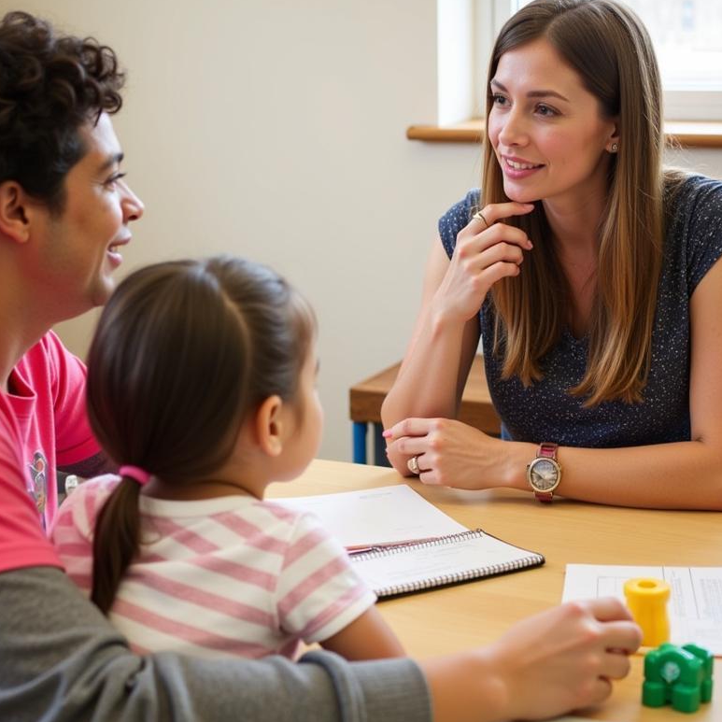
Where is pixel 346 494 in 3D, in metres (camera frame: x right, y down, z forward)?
(-0.02, 0.18, 1.61)

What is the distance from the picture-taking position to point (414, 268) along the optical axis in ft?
10.3

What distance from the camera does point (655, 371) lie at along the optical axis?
1.75 metres

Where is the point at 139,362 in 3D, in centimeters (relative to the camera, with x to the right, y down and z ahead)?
(-18, 0, 101)

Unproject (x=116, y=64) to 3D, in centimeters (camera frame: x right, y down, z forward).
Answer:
(-25, -30, 124)

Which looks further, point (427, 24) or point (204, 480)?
point (427, 24)

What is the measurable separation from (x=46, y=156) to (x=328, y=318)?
2.13 m

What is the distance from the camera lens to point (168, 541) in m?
1.02

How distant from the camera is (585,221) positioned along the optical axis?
187 centimetres

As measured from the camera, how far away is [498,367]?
6.22ft

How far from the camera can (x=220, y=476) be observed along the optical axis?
1.07 m

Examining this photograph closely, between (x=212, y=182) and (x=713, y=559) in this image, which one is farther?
(x=212, y=182)

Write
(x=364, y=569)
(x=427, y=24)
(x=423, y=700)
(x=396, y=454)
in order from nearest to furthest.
1. (x=423, y=700)
2. (x=364, y=569)
3. (x=396, y=454)
4. (x=427, y=24)

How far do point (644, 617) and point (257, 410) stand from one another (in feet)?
1.41

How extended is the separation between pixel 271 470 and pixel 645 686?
14.7 inches

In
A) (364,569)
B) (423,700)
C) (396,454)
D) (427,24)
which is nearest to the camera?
(423,700)

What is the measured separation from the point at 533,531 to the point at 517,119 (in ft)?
2.10

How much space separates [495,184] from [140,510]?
998 mm

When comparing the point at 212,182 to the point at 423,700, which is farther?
the point at 212,182

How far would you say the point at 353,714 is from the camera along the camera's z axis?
914 millimetres

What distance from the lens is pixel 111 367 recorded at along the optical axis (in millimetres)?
1030

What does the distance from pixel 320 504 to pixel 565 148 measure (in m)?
0.63

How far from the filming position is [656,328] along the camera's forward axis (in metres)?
1.75
